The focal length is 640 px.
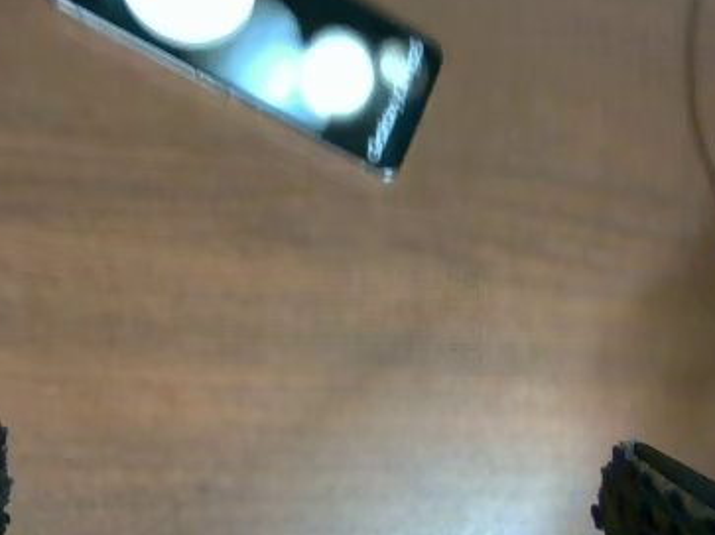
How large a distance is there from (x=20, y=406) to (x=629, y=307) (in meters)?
0.288

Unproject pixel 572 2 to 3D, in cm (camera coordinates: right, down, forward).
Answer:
(11.4, -14.1, 34.2)

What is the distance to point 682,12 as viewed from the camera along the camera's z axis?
1.214 feet

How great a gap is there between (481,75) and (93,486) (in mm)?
253

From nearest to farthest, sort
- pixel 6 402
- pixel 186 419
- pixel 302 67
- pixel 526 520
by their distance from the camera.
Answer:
pixel 6 402
pixel 186 419
pixel 302 67
pixel 526 520

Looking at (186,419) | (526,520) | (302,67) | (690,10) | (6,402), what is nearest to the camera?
(6,402)

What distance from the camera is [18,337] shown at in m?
0.233

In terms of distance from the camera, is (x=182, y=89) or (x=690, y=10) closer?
(x=182, y=89)

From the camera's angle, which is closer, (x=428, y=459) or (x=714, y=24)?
(x=428, y=459)

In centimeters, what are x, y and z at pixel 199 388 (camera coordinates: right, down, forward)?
(-6.4, 4.9, 25.6)

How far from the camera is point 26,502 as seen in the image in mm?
230

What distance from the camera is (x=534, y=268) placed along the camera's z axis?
0.319m

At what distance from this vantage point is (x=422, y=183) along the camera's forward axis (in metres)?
0.300

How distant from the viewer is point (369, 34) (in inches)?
11.35

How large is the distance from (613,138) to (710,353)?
5.01 inches

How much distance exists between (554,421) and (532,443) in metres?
0.016

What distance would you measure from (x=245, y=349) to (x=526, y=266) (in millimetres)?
144

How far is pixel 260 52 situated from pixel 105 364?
0.144m

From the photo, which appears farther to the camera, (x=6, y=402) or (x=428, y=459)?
(x=428, y=459)

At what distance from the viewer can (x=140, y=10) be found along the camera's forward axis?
0.252 meters

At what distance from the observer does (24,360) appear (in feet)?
0.764

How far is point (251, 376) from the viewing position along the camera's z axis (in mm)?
264

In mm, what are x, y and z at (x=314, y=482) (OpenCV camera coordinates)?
(-19, 91, 271)
